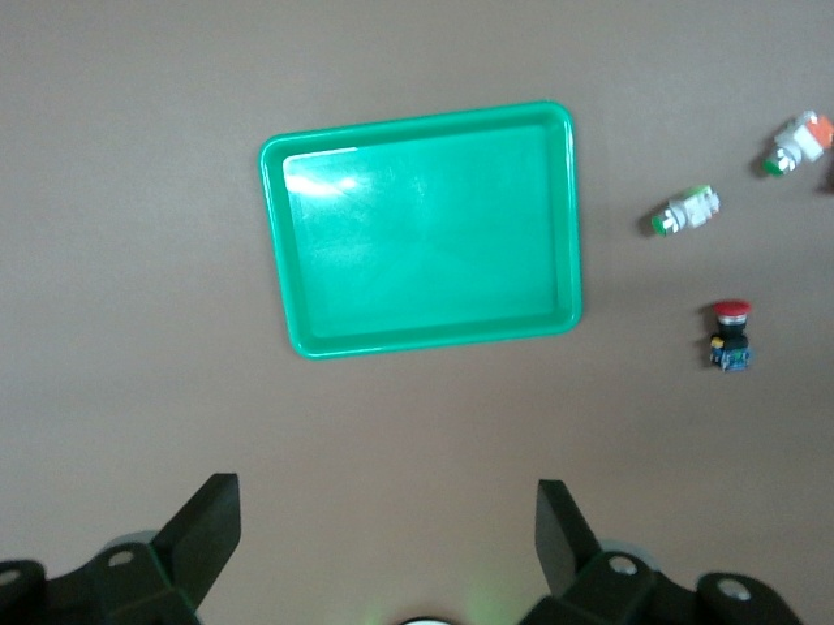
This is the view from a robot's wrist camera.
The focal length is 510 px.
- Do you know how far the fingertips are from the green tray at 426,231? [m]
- Approximately 0.444 meters
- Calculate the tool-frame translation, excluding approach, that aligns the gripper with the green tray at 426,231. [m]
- Right: 0.016 meters, then up: 0.125 meters
